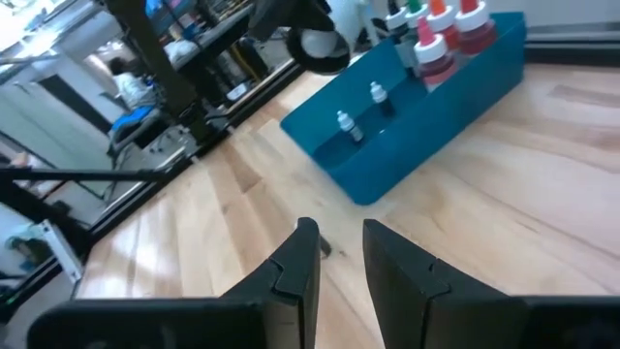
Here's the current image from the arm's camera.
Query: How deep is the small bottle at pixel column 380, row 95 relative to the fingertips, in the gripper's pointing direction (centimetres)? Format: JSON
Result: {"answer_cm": 32.6}
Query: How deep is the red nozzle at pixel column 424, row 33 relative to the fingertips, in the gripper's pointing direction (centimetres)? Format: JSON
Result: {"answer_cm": 22.4}
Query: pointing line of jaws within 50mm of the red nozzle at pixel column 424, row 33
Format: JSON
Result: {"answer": false}
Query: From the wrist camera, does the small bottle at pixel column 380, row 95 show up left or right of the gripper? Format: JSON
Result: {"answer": "right"}
